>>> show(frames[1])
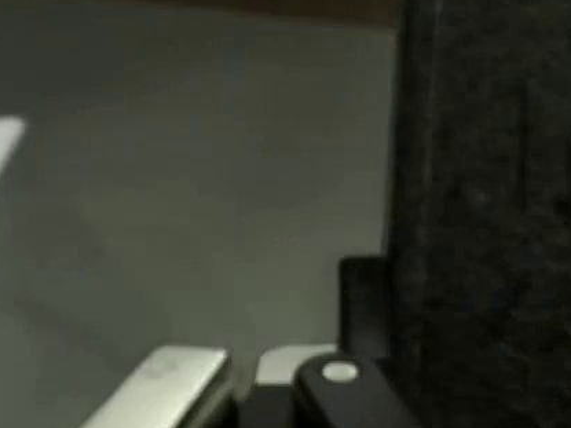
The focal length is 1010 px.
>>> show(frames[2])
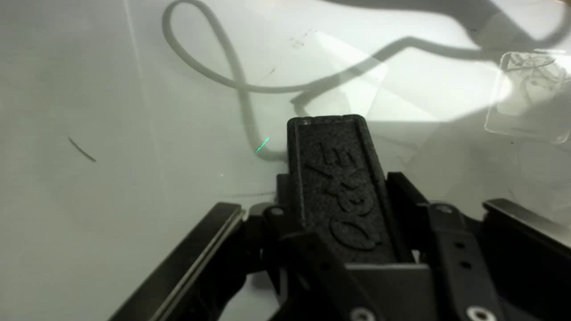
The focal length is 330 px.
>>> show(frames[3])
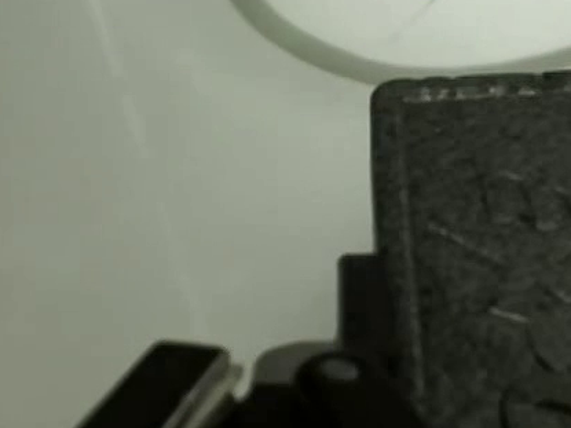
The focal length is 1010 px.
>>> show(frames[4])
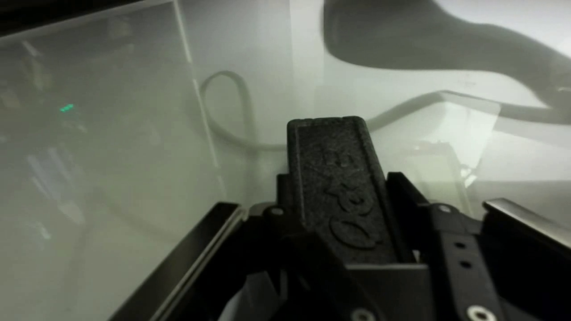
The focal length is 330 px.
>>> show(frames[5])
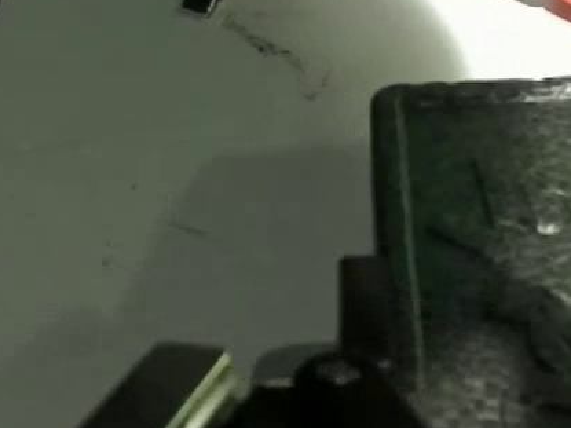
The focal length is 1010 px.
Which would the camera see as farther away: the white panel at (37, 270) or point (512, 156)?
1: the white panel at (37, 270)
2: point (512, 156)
1

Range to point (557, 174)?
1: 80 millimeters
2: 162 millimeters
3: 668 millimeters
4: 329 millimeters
2

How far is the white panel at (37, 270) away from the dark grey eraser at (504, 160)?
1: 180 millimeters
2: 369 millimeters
1

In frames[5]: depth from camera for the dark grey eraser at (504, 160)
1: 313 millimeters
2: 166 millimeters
2

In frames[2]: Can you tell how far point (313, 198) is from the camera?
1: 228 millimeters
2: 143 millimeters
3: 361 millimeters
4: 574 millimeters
2

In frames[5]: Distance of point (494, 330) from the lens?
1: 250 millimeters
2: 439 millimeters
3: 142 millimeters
3

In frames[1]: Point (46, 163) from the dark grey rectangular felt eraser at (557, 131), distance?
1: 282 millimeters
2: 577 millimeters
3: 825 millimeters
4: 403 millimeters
1

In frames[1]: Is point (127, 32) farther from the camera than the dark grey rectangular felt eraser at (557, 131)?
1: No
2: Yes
2

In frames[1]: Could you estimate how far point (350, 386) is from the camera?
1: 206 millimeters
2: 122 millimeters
2

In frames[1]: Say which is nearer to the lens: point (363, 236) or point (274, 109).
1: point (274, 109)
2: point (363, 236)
2

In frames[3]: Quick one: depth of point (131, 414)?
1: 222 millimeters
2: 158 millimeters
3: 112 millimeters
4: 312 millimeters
3

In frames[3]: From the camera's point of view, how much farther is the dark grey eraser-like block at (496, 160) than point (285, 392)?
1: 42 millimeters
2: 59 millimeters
1

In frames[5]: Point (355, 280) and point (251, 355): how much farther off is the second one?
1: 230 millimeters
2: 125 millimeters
2

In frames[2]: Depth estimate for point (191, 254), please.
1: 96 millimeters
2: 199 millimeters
1

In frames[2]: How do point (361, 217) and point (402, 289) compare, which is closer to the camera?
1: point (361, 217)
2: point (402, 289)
2

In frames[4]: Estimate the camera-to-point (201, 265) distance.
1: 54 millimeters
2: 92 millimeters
2

